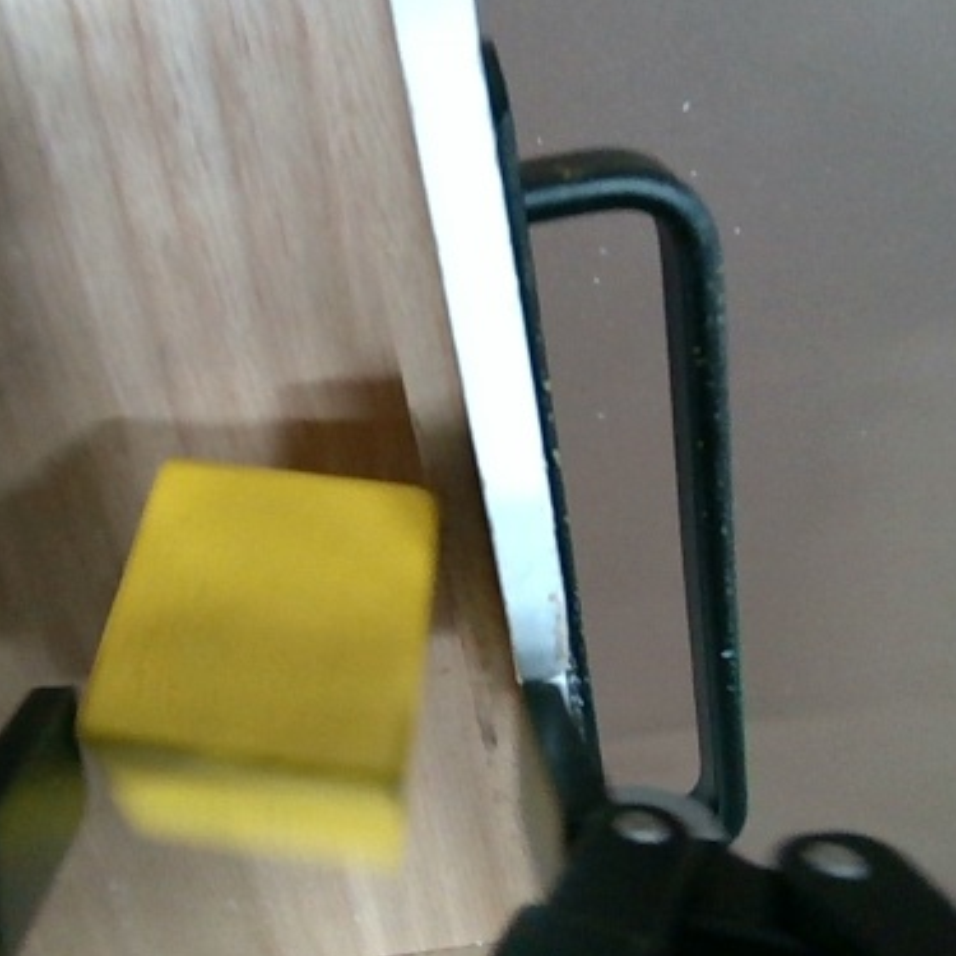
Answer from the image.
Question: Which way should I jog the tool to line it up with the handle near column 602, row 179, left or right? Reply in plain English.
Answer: The handle near column 602, row 179 is positioned to the gripper's right.

